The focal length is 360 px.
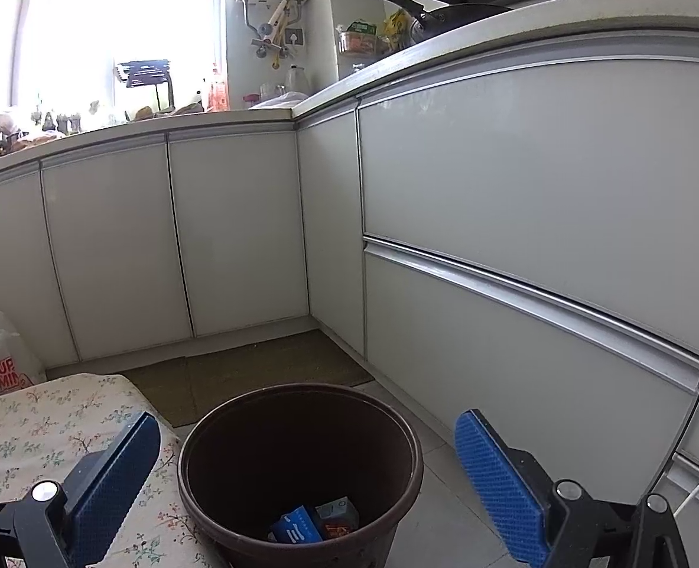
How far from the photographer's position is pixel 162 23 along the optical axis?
124.5 centimetres

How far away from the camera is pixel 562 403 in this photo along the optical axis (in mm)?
413

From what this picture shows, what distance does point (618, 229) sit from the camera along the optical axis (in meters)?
0.320

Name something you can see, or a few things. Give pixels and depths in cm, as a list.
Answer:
- blue packet (296, 526): 39.1 cm
- small grey-and-red box (338, 516): 44.8 cm
- dark brown bin (309, 565): 23.9 cm
- floral-cloth table (60, 429): 37.6 cm

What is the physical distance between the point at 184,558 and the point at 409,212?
634mm

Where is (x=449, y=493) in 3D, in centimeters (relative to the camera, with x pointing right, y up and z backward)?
(20.3, -39.1, -59.6)

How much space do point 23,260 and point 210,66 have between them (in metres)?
1.208

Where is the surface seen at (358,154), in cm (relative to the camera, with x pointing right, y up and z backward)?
(2.6, 29.3, -79.2)

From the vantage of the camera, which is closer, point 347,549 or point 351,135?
point 347,549

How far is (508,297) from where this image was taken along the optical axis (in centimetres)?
49.1

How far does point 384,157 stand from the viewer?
710 millimetres

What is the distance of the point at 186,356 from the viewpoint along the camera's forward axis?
3.643 feet

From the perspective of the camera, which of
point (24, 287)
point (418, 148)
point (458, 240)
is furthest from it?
point (24, 287)

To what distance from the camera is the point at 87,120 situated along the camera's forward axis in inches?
47.01

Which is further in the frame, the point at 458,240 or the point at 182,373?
the point at 182,373

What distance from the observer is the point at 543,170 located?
1.307 ft

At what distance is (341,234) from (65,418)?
0.758m

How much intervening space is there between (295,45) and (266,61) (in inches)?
6.66
